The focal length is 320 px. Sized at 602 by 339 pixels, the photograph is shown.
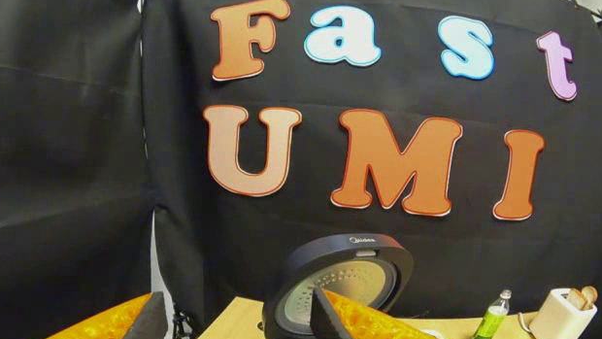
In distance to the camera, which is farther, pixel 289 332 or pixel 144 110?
pixel 144 110

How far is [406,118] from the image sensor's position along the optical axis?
817 mm

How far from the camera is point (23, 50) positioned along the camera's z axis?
454 millimetres

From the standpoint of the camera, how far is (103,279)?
2.427ft

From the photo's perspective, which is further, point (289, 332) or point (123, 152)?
point (123, 152)

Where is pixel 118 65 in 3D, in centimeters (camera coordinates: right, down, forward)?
(-56.5, -38.3, 81.4)

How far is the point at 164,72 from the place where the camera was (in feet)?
3.033

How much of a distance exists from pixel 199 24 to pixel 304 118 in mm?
509

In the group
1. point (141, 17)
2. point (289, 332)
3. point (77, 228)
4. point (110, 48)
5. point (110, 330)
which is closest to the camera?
point (110, 330)

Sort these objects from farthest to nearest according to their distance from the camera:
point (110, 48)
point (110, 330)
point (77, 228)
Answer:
point (110, 48) > point (77, 228) > point (110, 330)

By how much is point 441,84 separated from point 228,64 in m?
0.642

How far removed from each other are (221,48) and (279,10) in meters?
0.229

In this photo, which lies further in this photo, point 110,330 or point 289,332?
point 289,332

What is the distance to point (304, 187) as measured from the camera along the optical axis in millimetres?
892

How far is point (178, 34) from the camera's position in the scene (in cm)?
94.1

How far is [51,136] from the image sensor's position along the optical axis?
57.5cm

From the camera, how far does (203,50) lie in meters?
0.907

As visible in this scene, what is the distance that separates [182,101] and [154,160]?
25.2 centimetres

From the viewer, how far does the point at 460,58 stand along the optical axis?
0.785 m

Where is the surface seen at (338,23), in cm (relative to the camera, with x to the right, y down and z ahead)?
(13.0, -48.2, 82.5)

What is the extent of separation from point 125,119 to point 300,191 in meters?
0.611

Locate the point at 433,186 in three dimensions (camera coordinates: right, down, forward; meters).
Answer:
(0.376, 0.056, 0.818)

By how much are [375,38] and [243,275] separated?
96.0 centimetres
